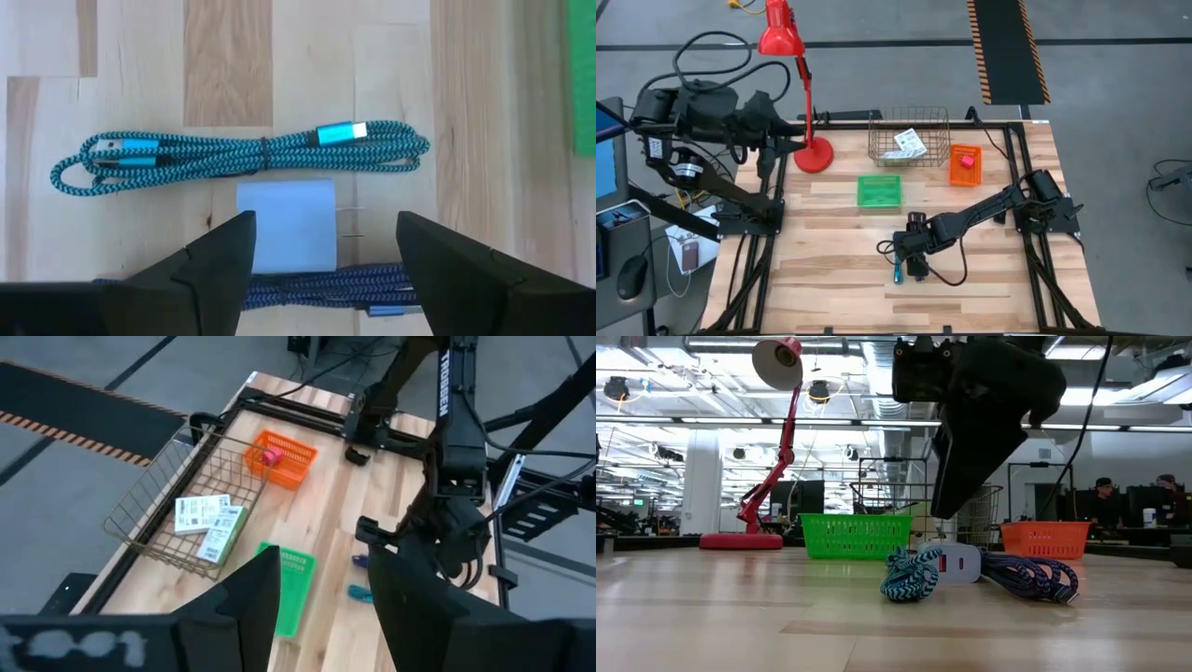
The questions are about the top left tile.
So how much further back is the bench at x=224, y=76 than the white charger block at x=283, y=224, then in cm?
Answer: 2.7 cm
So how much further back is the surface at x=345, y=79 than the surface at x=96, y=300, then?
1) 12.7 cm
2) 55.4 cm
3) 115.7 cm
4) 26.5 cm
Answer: 1) 12.7 cm
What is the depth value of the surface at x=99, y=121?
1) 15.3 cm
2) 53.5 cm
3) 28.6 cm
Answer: 1) 15.3 cm
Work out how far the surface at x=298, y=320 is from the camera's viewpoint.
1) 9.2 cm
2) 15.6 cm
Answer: 2) 15.6 cm
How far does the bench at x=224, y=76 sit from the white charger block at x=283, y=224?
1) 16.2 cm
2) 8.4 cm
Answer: 2) 8.4 cm
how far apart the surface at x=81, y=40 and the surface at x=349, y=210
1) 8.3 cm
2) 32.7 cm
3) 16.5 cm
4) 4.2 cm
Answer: 3) 16.5 cm
